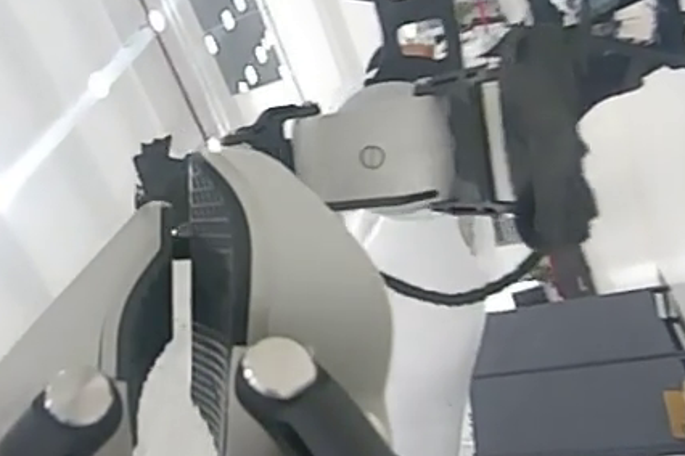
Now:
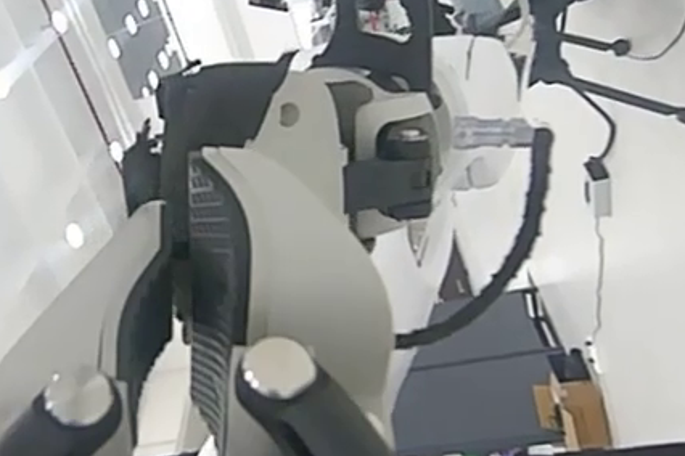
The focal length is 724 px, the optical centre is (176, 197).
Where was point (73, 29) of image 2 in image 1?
[170, 27]
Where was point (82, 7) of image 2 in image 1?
[179, 4]
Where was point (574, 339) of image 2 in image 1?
out of view
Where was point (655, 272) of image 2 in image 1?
out of view
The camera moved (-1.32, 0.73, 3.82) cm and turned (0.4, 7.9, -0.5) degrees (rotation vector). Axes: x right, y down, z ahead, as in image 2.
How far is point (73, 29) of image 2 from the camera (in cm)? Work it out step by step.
Same point in image 1: (170, 27)
Lens distortion: small
Corrected for the turn = (170, 27) rotated by (-0.4, -7.9, 0.5) degrees = (71, 30)
Parallax in x = 71 - 73 = -2 px, too small to triangulate
Estimated depth: about 738.0 cm
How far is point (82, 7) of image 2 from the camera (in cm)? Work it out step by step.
Same point in image 1: (179, 4)
Lens distortion: small
Corrected for the turn = (179, 4) rotated by (-0.4, -7.9, 0.5) degrees = (80, 7)
Parallax in x = 80 - 82 = -2 px, too small to triangulate
Estimated depth: about 729.7 cm
